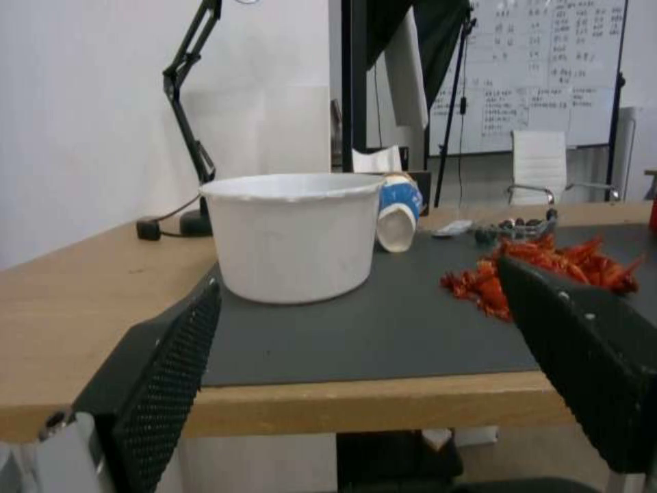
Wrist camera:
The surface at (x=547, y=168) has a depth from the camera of 2197 millimeters.
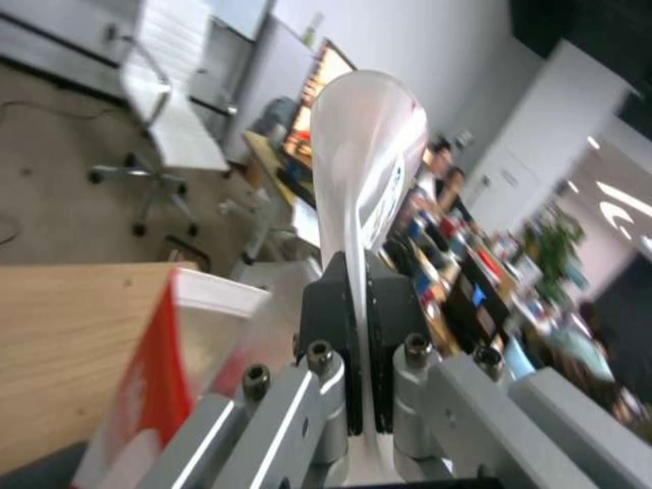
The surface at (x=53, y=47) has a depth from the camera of 1967 millimeters.
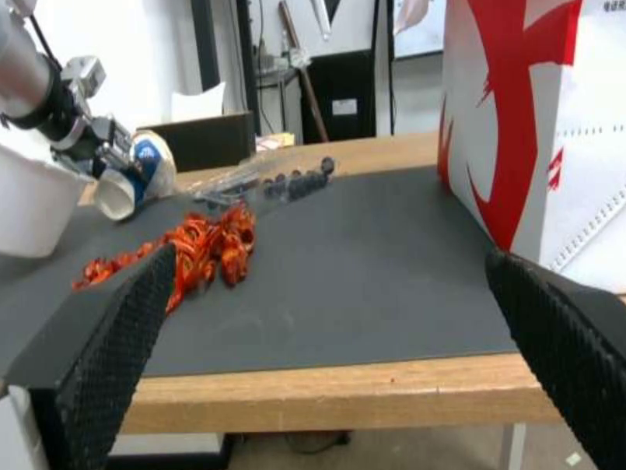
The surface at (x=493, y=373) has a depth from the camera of 232 millimeters.
